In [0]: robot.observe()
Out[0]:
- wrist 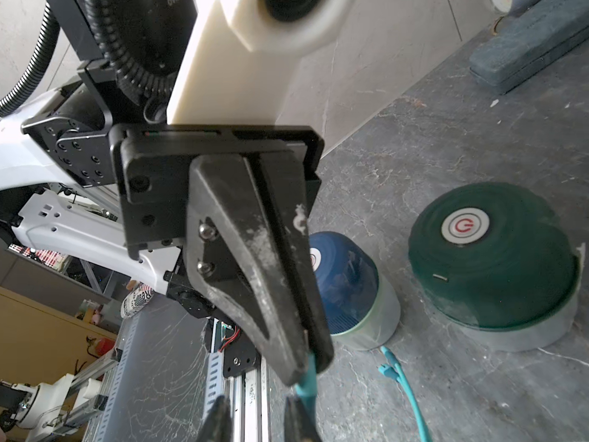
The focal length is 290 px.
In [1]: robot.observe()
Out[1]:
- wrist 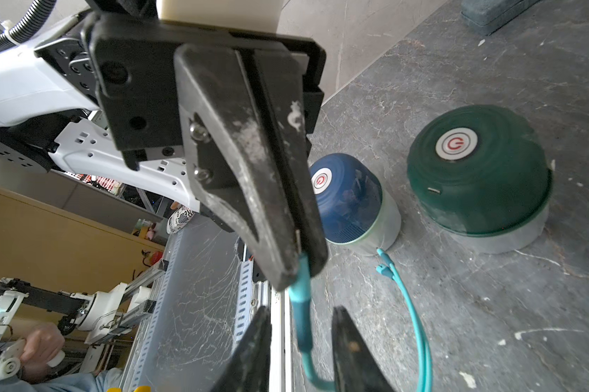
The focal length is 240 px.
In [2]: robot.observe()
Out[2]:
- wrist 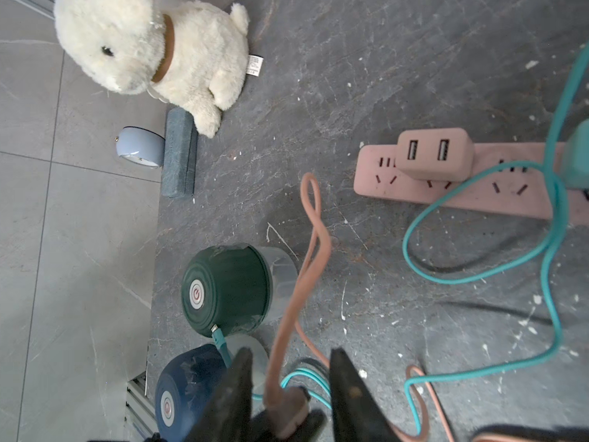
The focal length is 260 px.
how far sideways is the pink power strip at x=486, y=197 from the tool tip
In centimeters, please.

right by 13.4 centimeters

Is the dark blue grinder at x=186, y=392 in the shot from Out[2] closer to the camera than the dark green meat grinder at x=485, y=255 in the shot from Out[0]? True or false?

false

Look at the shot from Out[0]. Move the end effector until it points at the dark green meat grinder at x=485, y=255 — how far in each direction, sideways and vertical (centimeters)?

right by 13.4 centimeters, up by 0.7 centimeters

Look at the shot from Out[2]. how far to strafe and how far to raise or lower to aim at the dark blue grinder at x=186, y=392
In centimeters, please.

left by 10.6 centimeters, down by 17.0 centimeters

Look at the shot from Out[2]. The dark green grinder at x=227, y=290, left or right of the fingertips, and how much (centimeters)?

left by 6.2 centimeters

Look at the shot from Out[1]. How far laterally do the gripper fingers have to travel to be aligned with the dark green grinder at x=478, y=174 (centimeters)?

right by 11.3 centimeters

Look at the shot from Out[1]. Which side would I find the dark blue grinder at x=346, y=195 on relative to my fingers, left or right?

right

